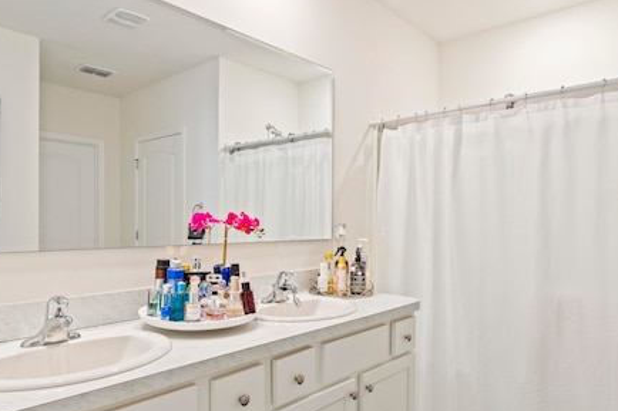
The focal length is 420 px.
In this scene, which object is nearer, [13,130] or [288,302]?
[13,130]

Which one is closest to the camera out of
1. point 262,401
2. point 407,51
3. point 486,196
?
point 262,401

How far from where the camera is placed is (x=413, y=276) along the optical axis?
228cm

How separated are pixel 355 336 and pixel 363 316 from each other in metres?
0.08

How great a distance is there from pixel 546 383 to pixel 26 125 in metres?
2.26

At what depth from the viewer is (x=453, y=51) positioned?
10.1 ft

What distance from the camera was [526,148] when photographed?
2005 millimetres

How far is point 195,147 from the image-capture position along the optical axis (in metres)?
1.63

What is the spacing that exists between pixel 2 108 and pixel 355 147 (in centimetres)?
162

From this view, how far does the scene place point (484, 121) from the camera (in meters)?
2.12

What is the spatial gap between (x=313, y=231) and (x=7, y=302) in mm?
1294

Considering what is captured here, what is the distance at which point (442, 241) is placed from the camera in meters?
2.21

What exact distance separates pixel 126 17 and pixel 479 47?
2344 mm

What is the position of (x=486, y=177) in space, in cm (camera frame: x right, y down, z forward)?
(86, -13, 211)

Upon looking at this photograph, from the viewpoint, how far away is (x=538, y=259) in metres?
1.93

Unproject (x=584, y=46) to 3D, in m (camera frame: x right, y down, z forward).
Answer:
(1.60, -0.92, 2.57)

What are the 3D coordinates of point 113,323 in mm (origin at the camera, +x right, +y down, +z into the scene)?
(-637, 386, 1338)

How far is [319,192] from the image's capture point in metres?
2.14

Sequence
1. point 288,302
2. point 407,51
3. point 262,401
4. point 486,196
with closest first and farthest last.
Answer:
point 262,401, point 288,302, point 486,196, point 407,51

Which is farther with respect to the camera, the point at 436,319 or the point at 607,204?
the point at 436,319

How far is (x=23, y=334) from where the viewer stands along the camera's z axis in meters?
1.15

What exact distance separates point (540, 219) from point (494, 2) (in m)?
1.38

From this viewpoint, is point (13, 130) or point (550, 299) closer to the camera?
point (13, 130)
